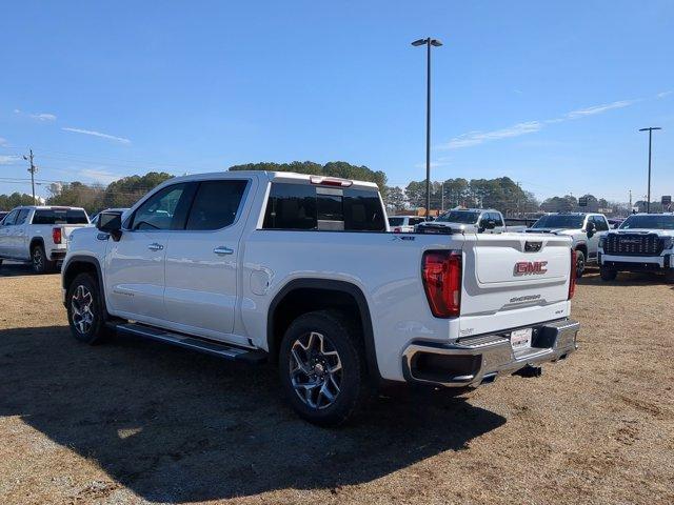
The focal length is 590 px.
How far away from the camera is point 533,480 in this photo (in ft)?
12.0

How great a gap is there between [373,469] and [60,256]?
13.7 meters

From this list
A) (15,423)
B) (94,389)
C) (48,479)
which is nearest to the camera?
(48,479)

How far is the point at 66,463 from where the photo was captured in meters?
3.78

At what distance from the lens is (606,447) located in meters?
4.20

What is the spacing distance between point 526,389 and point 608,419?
0.85 m

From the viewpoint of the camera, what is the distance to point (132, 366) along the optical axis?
608 cm

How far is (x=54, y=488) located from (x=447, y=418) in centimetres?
287

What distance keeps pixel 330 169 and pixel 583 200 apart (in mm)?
17794

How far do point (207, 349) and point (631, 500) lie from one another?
330 cm

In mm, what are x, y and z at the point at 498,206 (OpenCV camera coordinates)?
(15538, -4403, 56469)

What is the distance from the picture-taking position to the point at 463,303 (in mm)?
3760

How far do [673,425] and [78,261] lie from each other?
633cm

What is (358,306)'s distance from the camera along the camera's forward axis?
4.17m

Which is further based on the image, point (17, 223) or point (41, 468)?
point (17, 223)

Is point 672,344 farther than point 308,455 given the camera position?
Yes

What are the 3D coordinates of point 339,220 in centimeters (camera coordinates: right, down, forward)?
(3, -32, 593)

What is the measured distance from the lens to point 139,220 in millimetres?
6285

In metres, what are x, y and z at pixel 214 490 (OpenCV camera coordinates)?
(-0.72, 1.41, 3.47)

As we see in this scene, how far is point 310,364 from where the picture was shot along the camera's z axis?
4523 millimetres

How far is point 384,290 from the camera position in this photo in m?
3.93

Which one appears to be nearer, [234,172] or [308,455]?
[308,455]

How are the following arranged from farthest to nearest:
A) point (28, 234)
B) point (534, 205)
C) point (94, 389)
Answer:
point (534, 205), point (28, 234), point (94, 389)
